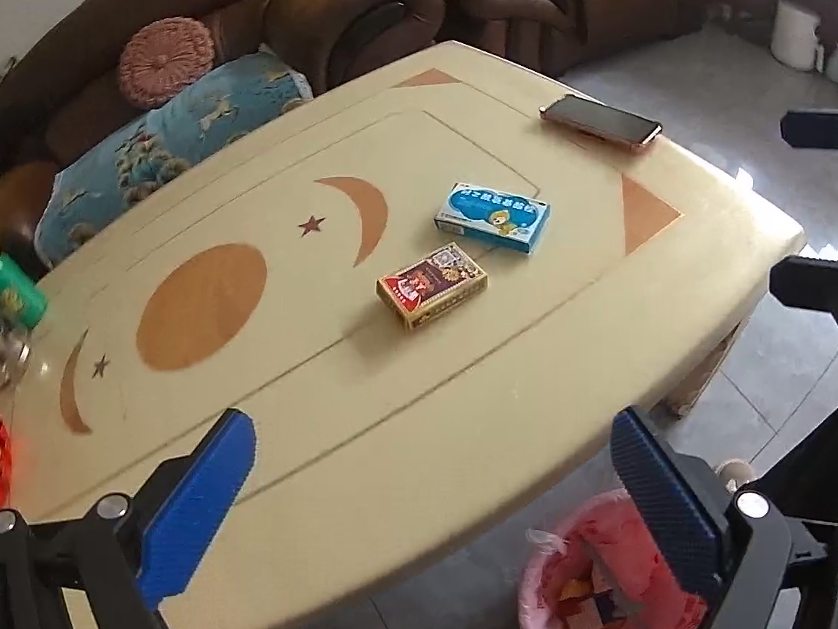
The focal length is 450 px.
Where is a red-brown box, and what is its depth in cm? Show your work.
Location: (431, 284)
Endpoints: (390, 307), (476, 263)
Span in pixels = sqrt((476 - 390)**2 + (307 - 263)**2) = 97 px
Physical span ~ 9.4 cm
Distance from the camera = focal length * physical span / span in pixels = 450 * 9.4 / 97 = 43.6 cm
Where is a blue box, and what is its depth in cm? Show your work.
Location: (492, 218)
Endpoints: (444, 201), (543, 231)
Span in pixels = sqrt((543 - 444)**2 + (231 - 201)**2) = 103 px
Physical span ~ 11.5 cm
Distance from the camera = focal length * physical span / span in pixels = 450 * 11.5 / 103 = 50.2 cm
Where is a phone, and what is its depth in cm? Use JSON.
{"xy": [602, 119], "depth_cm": 55.6}
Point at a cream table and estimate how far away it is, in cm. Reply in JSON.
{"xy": [305, 349], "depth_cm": 43.8}
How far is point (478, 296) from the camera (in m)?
0.435
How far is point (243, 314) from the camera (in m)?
0.488
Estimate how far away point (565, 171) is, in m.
0.526
